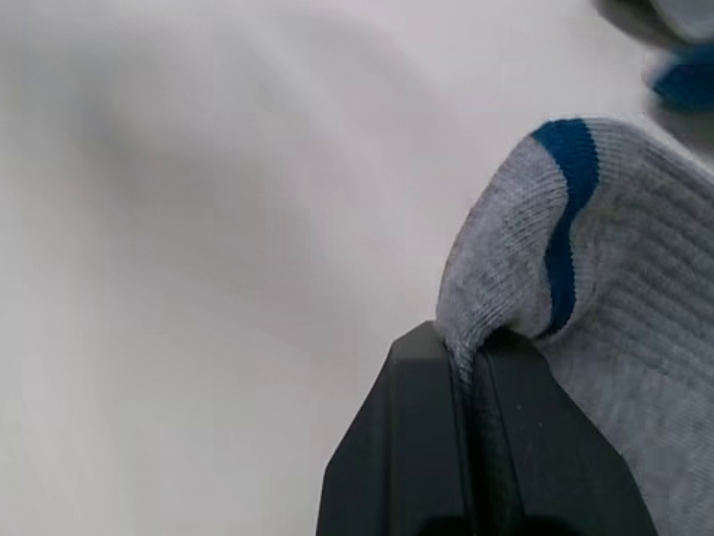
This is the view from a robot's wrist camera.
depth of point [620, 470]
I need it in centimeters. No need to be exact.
about 6 cm

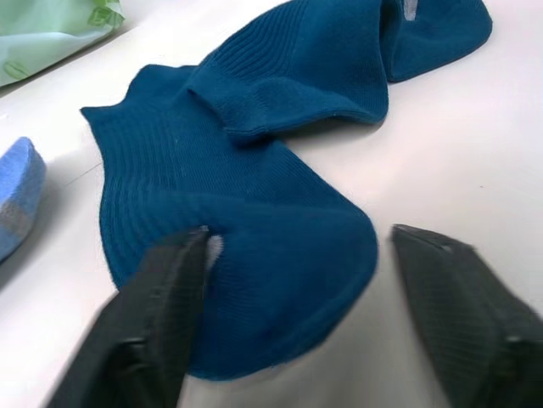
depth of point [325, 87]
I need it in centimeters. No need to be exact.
about 15 cm

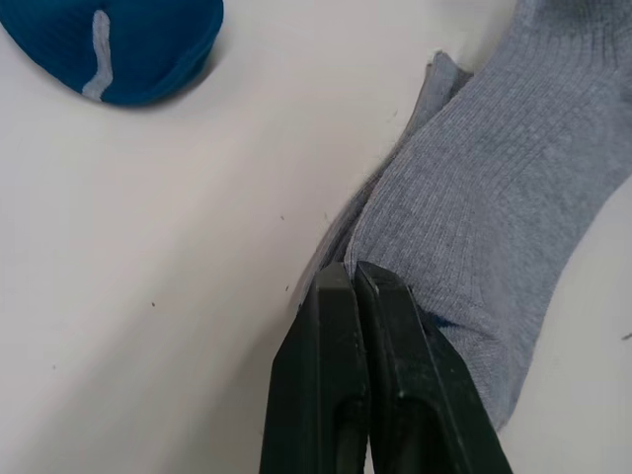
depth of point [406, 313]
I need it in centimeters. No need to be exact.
about 7 cm

